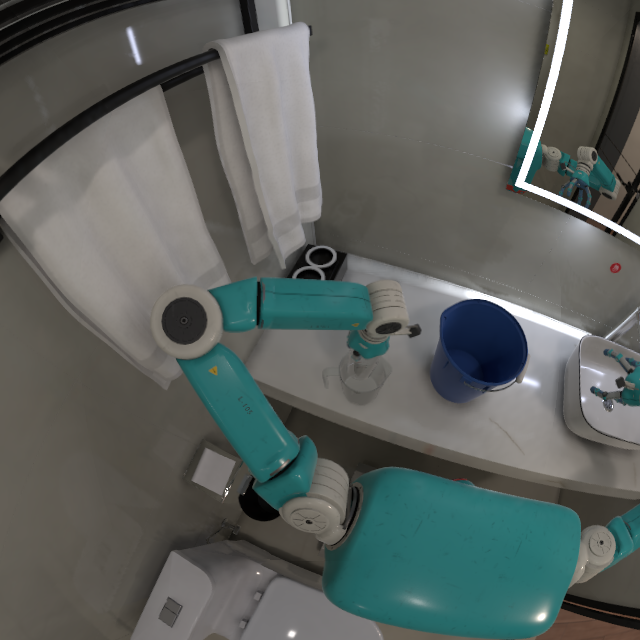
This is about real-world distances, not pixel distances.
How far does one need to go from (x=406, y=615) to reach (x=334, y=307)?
44.7cm

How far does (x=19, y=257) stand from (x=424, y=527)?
62.6 centimetres

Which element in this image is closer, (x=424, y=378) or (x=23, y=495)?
(x=23, y=495)

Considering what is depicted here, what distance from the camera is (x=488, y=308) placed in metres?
0.73

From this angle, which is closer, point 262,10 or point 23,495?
point 23,495

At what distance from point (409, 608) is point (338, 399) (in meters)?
0.60

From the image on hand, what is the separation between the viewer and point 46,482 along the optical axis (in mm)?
310

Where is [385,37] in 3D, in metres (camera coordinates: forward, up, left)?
(0.472, 0.635, -0.147)

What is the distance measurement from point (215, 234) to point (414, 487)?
23.35 inches

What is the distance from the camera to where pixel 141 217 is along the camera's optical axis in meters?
0.32

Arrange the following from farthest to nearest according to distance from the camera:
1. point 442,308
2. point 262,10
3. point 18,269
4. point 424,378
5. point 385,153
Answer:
1. point 442,308
2. point 424,378
3. point 385,153
4. point 262,10
5. point 18,269

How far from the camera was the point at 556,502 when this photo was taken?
1130 millimetres

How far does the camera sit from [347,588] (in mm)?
297

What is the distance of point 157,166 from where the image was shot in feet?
1.09

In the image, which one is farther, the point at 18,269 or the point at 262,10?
the point at 262,10

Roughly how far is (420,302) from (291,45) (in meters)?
0.85

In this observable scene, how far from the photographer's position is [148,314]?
0.41 m

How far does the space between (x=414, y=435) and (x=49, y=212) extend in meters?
0.88

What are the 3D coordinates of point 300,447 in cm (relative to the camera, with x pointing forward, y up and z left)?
(40.7, -17.9, 2.7)

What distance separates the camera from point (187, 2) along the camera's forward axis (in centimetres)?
26.6

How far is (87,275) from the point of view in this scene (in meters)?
0.28

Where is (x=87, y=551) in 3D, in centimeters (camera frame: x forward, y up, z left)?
(38.9, -49.8, 50.1)

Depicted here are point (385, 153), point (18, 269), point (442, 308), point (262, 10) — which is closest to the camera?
point (18, 269)
